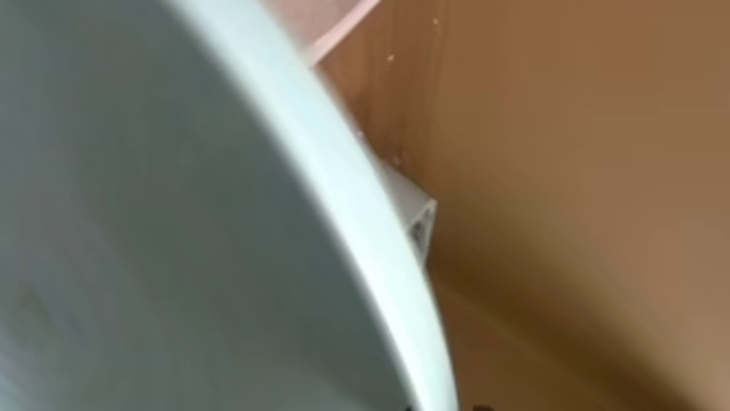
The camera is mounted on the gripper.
what is distance of the surface at (x=649, y=121) to the camera
Tell me briefly.
Answer:
64.7 centimeters, roughly.
When you look at this photo, can you tell me which of the two, the surface at (x=590, y=71) or the surface at (x=502, y=106), is positioned farther away from the camera that took it? Tell me briefly.
Answer:
Probably the surface at (x=502, y=106).
please estimate depth for the surface at (x=669, y=51)
Tell me briefly.
Answer:
Estimated at 57.2 centimeters.
What's the distance between the surface at (x=590, y=71) and the surface at (x=416, y=139)? Tell me briefly.
Answer:
They're about 30.0 centimeters apart.
From the camera, how far is the surface at (x=416, y=139)? Tell me briefly.
Answer:
It's 91.2 centimeters away.
